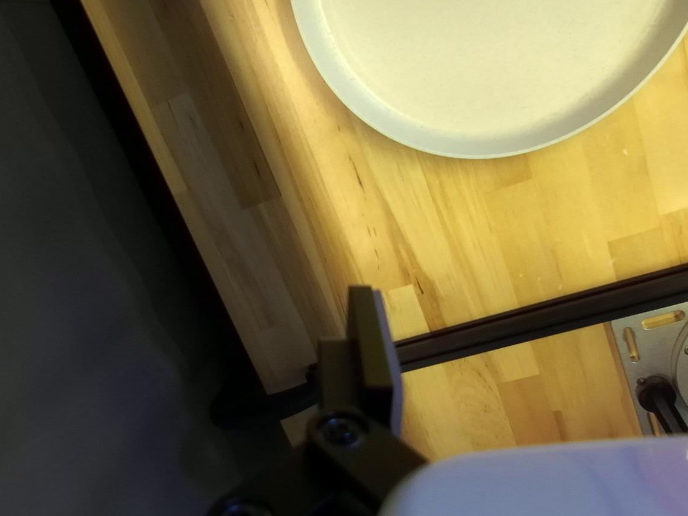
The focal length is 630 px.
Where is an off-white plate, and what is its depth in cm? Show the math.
Location: (479, 64)
Endpoints: (317, 67), (657, 67)
Size in the image = 657 − 317 = 340 px
Actual size ≈ 21.4 cm
Distance from the camera = focal length × actual size / size in the image = 630 × 21.4 / 340 = 39.7 cm
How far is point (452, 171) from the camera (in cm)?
45.1
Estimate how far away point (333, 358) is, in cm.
12.8
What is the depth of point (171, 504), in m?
0.557
